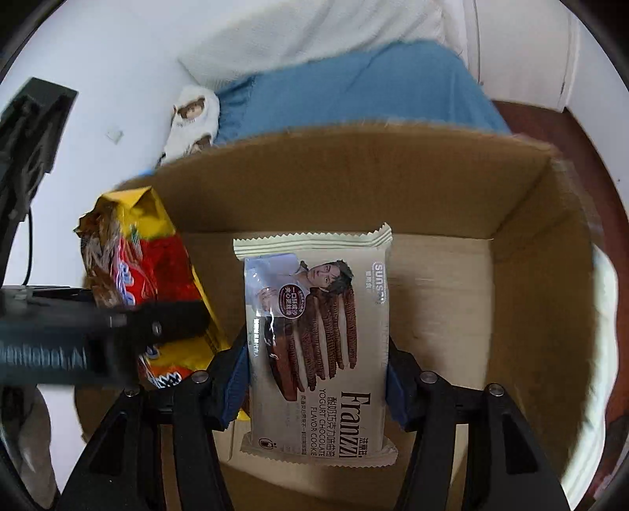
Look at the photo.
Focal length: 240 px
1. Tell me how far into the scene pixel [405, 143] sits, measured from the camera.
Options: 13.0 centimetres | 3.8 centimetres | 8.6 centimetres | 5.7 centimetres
8.6 centimetres
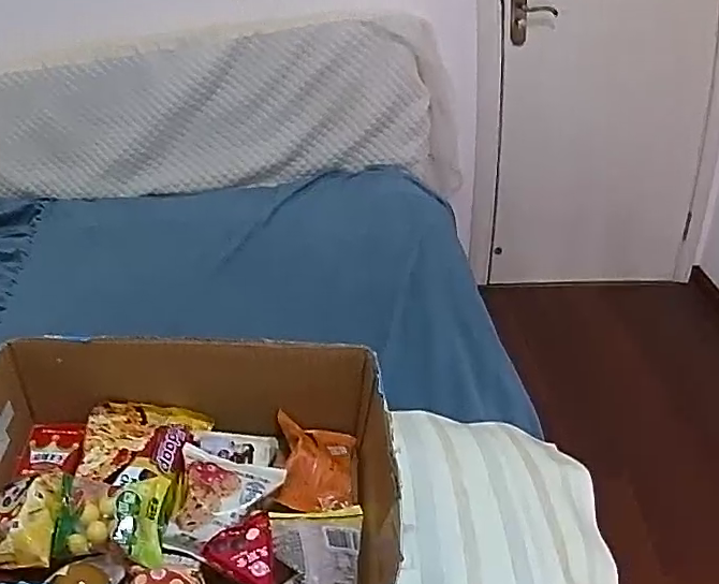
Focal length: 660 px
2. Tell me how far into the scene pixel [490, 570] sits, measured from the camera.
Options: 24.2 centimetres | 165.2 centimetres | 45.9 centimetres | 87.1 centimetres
45.9 centimetres
